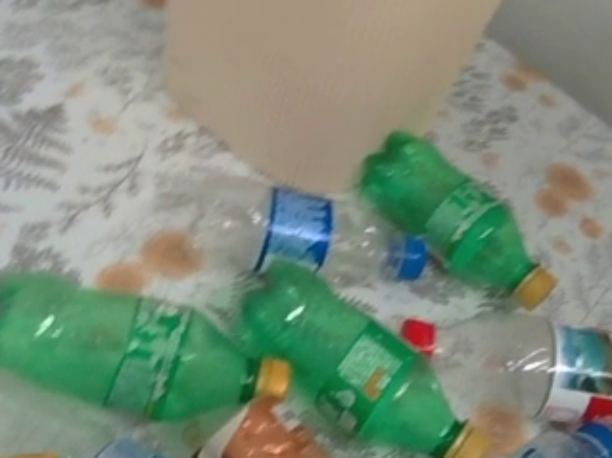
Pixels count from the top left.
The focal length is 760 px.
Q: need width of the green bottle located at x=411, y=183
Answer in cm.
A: about 5.7 centimeters
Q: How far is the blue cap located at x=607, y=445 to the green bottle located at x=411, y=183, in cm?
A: about 21.7 centimeters
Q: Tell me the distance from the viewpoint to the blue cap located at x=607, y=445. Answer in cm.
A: about 44.0 centimeters
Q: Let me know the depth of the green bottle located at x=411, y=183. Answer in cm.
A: about 54.7 centimeters
